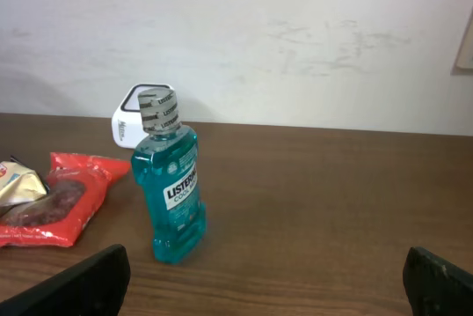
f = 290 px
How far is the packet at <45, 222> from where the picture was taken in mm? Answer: 308 millimetres
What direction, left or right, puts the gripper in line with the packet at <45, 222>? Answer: left
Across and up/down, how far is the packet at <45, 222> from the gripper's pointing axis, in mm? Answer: left: 240 millimetres / down: 122 millimetres
